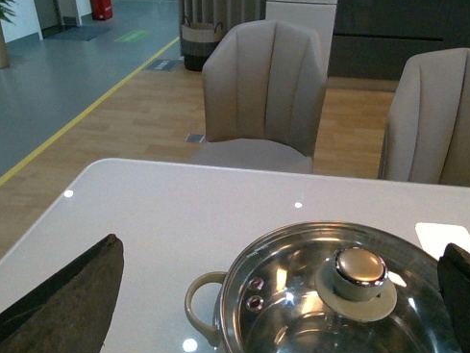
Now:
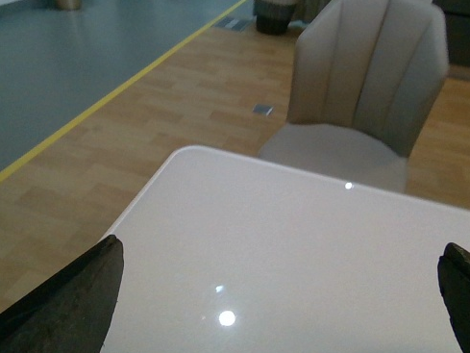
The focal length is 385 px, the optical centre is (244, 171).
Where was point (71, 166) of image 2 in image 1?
[11, 214]
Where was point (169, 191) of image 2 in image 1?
[86, 196]
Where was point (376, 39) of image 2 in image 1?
[268, 60]
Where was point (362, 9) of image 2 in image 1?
[252, 36]
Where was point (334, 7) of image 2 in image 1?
[229, 37]
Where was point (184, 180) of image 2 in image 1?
[99, 186]
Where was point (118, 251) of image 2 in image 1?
on the gripper
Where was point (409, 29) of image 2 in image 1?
[292, 48]
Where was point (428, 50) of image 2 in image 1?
[309, 64]
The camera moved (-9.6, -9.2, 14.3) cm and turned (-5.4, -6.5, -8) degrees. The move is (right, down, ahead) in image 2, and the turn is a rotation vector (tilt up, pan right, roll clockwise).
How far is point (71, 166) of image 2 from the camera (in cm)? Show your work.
In image 1: (11, 214)
Lens distortion: small
Corrected for the turn = (11, 214) rotated by (5.4, 6.5, 8) degrees = (66, 148)
Parallax in y = 148 − 166 = -18 px
Pixels from centre = 148 − 171 = -23 px
Depth = (focal length × move down − pixels from centre × move ahead) ÷ parallax = (385 × (-9.2) − (-23) × 14.3) ÷ (-18) = (-3542 − (-328.9)) ÷ (-18) = -3213.1 ÷ (-18) = 178.5 cm
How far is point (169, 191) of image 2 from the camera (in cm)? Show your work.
In image 1: (86, 196)
Lens distortion: small
Corrected for the turn = (86, 196) rotated by (5.4, 6.5, 8) degrees = (135, 141)
Parallax in y = 141 − 191 = -50 px
Pixels from centre = 141 − 171 = -30 px
Depth = (focal length × move down − pixels from centre × move ahead) ÷ parallax = (385 × (-9.2) − (-30) × 14.3) ÷ (-50) = (-3542 − (-429)) ÷ (-50) = -3113 ÷ (-50) = 62.3 cm
